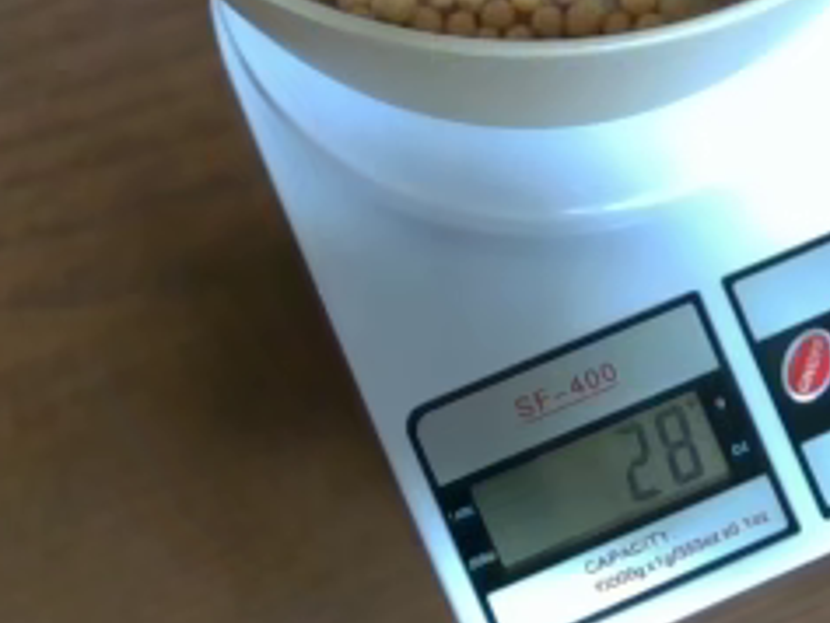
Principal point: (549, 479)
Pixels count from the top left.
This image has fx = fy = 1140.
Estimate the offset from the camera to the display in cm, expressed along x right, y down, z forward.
(2.0, -0.4, 24.1)

